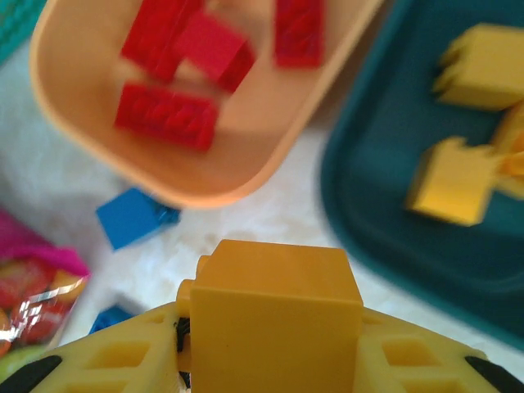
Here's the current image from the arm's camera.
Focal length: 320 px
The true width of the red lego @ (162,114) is 1.2 in.
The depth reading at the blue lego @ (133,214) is 8.3 in.
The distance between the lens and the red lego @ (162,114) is 8.4 in.
